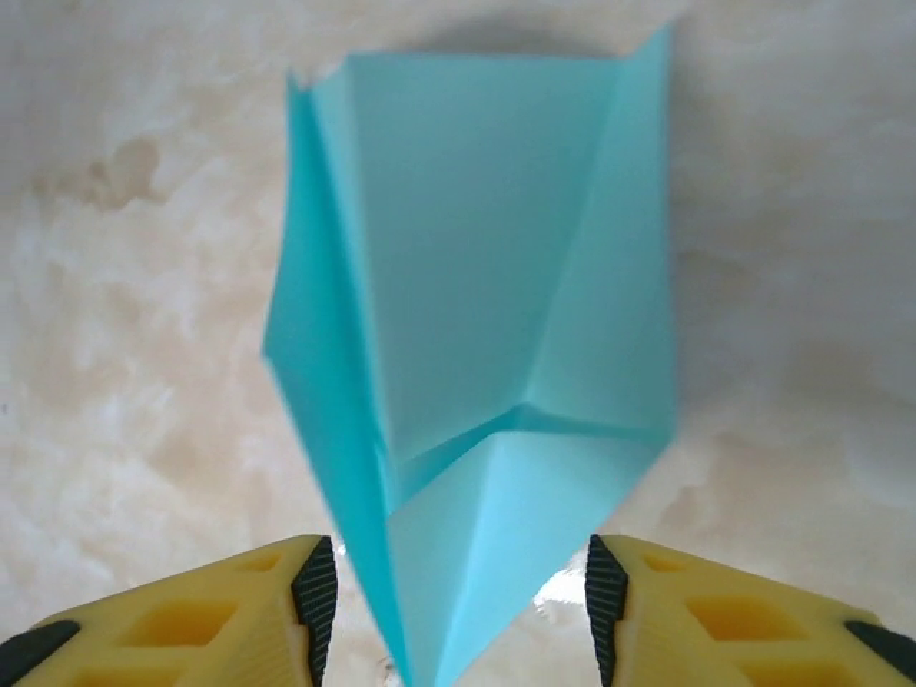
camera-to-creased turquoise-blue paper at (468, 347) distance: 0.15 m
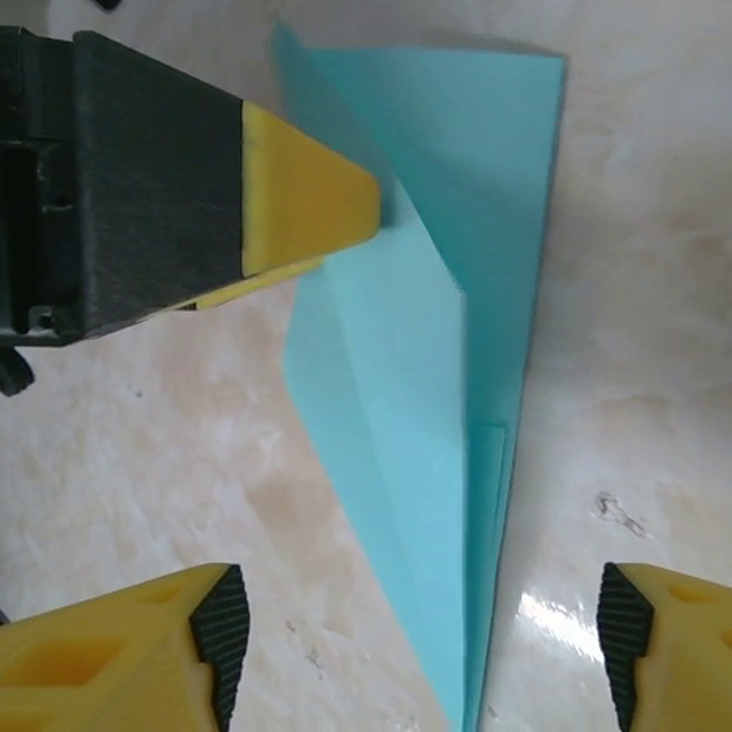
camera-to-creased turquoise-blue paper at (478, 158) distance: 0.18 m
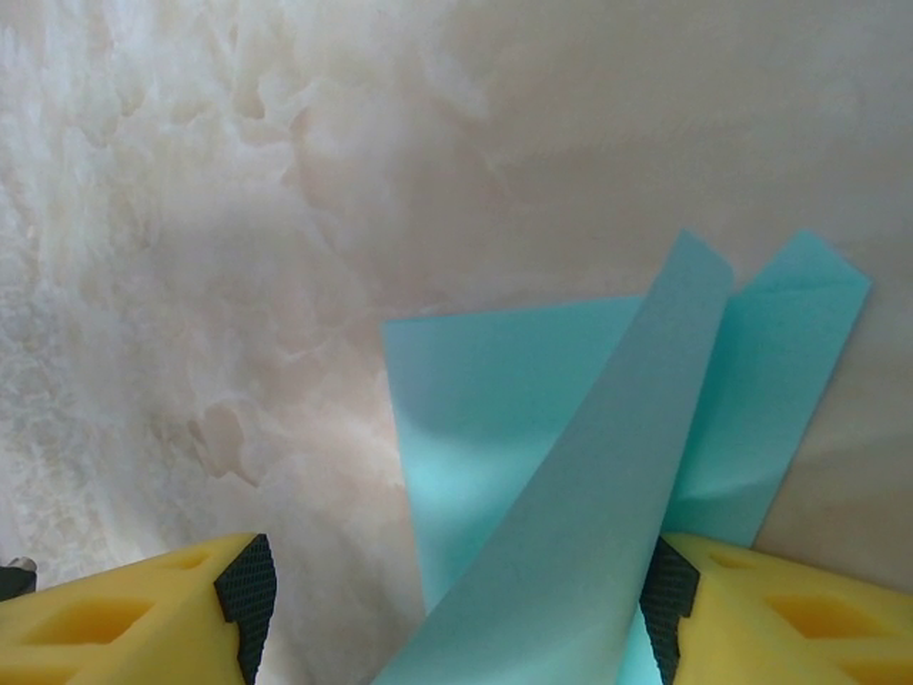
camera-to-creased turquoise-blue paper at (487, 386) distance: 0.11 m
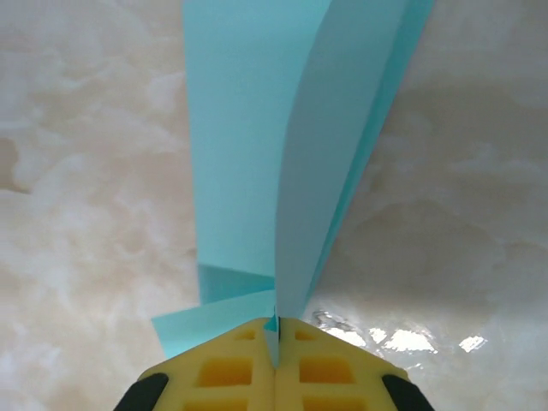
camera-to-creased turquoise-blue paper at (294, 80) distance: 0.11 m
